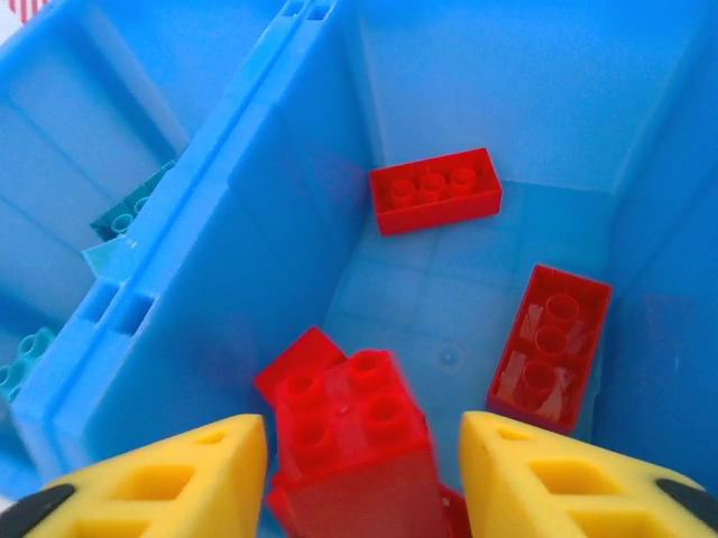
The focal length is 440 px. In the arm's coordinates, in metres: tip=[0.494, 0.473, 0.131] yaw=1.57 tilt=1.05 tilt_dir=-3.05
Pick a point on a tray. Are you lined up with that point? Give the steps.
Tray: pixel (449, 67)
Where the gripper would land if lowered vertically: (361, 438)
Gap right in the picture ≈ 0.039 m
Gap up in the picture ≈ 0.167 m
Picture right, in the arm's axes = (cos(yaw), sin(yaw)) = (cos(1.57), sin(1.57)) = (0.001, 1.000)
Picture up, in the arm's axes = (-sin(yaw), cos(yaw)) = (-1.000, 0.001)
Move = gap right × picture right + gap up × picture up = 0.039 × (0.001, 1.000) + 0.167 × (-1.000, 0.001) = (-0.167, 0.039) m
Target = tip + move = (0.494, 0.473) + (-0.167, 0.039) = (0.327, 0.512) m
Length of the move = √((-0.167)² + 0.039²) = 0.171 m
Lined up (within 0.02 m)? 0.171 ≥ 0.02, so no
